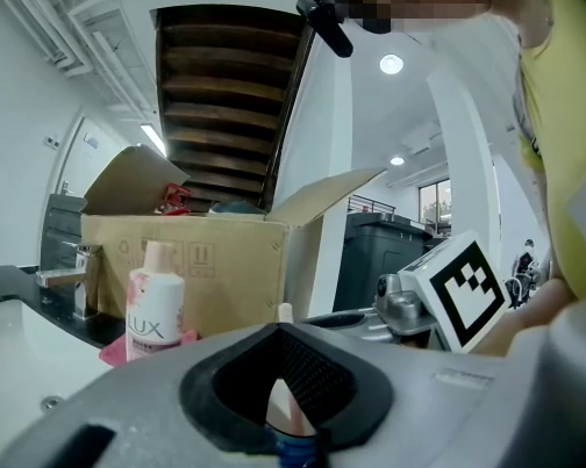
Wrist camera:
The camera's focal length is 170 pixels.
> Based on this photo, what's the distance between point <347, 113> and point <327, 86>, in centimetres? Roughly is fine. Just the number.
29
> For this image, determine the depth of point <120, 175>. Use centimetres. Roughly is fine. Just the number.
31
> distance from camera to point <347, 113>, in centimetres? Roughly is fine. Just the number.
70
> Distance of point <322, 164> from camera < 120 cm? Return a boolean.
true
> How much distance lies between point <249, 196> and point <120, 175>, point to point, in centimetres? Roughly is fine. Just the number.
207
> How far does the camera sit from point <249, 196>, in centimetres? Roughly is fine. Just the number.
234
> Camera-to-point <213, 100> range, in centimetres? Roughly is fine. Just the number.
134
